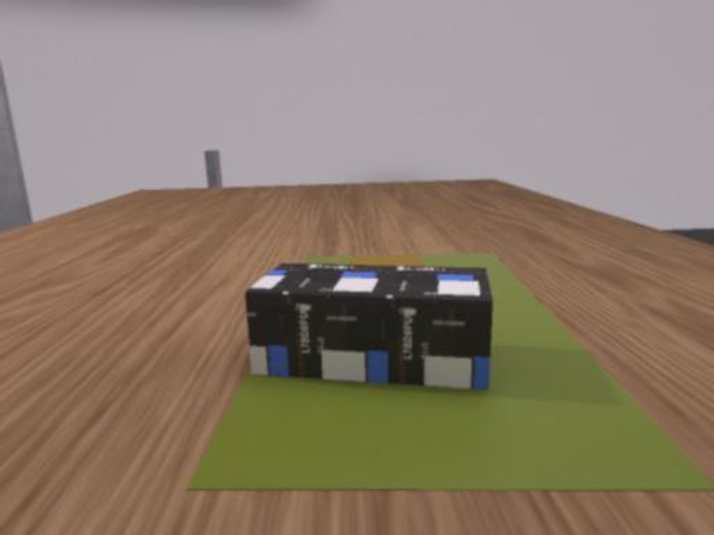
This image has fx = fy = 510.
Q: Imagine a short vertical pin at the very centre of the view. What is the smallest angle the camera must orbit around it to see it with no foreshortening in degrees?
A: 15 degrees
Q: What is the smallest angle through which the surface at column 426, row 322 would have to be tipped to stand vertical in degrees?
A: 0 degrees
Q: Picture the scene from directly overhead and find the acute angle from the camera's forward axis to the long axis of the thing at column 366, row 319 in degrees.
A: 79 degrees
